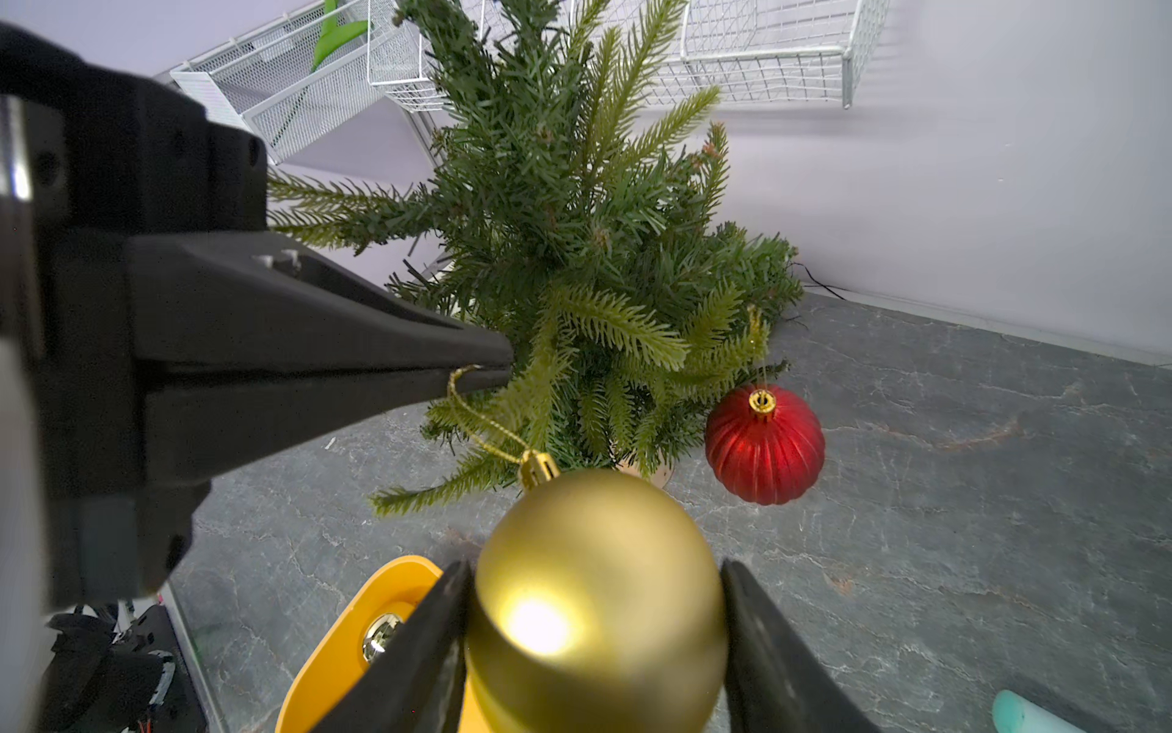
[request] How wide is the red ribbed bauble at pixel (763,444) from the gripper's point of view? Measure in centimetres.
[reply] 5.3 cm.
[request] Report the depth value at the red ribbed bauble at pixel (763,444). Measure in centimetres.
[reply] 18.8 cm.
